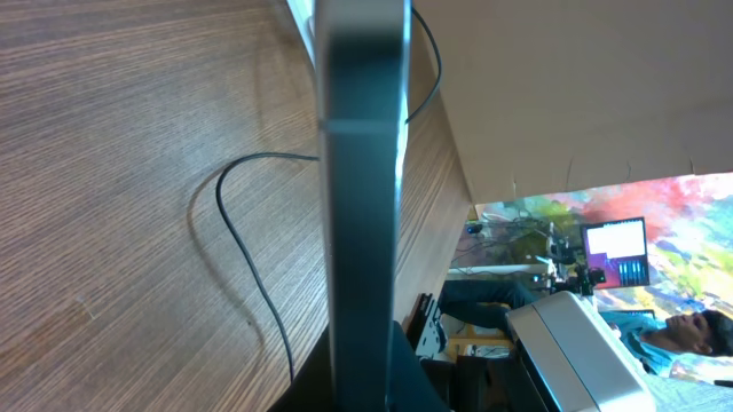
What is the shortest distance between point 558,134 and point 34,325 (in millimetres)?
829

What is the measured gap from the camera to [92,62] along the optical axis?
24.9cm

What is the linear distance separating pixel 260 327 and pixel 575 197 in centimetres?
224.1

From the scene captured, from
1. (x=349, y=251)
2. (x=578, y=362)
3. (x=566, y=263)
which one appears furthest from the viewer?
(x=566, y=263)

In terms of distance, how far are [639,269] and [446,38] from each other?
6.546 feet

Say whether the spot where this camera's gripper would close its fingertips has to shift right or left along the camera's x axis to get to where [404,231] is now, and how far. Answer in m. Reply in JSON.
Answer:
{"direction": "right", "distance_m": 0.063}

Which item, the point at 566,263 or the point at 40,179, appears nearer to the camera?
the point at 40,179

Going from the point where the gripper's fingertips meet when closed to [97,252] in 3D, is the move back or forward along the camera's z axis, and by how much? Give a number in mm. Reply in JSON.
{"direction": "forward", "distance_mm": 145}

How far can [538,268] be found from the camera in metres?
1.99

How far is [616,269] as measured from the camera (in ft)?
6.83

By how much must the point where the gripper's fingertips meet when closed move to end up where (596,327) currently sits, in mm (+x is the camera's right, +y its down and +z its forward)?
(68, 1, 12)

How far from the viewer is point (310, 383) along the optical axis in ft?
0.20

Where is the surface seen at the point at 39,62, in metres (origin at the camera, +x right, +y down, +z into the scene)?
(-0.200, -0.089, 0.225)

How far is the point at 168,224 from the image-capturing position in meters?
0.28

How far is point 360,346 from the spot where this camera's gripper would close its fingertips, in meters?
0.04

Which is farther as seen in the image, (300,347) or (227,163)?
(300,347)

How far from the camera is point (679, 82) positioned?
0.64 meters

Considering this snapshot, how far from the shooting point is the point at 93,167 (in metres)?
0.24

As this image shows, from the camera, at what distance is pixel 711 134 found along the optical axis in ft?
2.20

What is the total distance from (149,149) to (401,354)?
27.3 centimetres

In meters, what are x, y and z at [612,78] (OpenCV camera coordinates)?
(0.447, -0.236, 0.669)

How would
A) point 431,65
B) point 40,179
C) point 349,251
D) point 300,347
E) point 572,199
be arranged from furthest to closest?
1. point 572,199
2. point 431,65
3. point 300,347
4. point 40,179
5. point 349,251

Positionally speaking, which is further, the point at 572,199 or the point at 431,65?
the point at 572,199

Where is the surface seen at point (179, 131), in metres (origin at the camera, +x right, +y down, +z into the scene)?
(-0.150, -0.062, 0.296)

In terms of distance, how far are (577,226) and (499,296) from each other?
807mm

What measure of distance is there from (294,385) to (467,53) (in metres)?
0.78

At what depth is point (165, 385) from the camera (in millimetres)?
266
